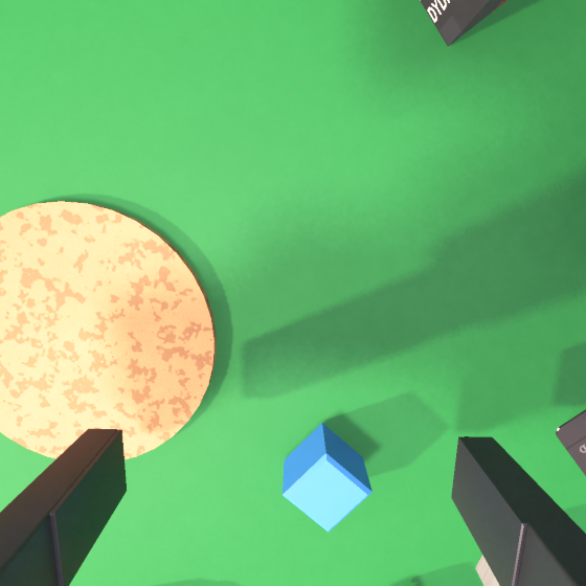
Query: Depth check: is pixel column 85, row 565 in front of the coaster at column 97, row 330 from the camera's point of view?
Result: No
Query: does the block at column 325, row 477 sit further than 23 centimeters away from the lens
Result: No
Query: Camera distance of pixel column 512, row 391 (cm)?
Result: Around 14.5 centimeters
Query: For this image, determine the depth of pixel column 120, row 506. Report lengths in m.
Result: Around 0.156 meters
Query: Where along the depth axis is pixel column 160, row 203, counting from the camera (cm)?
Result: Around 13.2 centimeters
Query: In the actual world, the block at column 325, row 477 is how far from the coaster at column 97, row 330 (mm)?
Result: Around 95 millimeters
